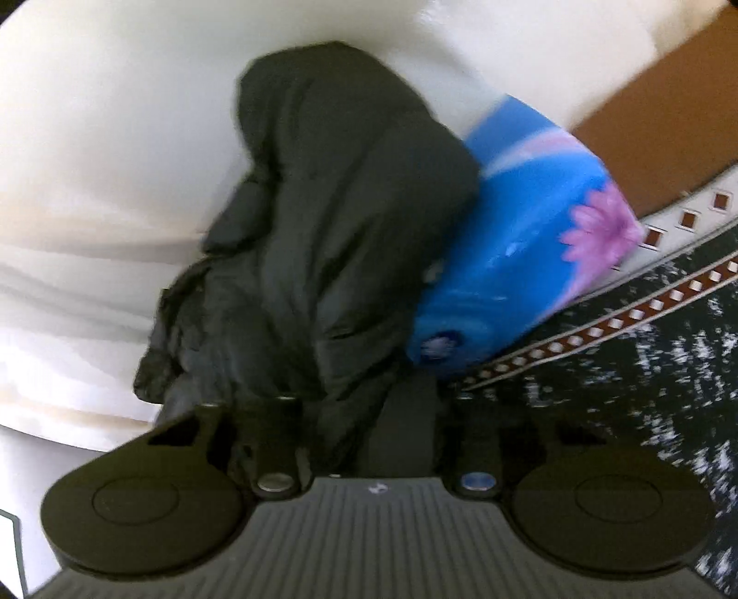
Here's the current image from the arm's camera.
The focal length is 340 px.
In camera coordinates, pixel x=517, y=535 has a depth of four centimetres.
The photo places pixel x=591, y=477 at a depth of five centimetres.
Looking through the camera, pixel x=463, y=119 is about nineteen centimetres away.
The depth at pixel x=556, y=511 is four centimetres.
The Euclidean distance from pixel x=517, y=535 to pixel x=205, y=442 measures six centimetres.
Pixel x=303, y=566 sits four centimetres from the camera.
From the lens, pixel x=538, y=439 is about seven centimetres away.
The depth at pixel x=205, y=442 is seven centimetres.
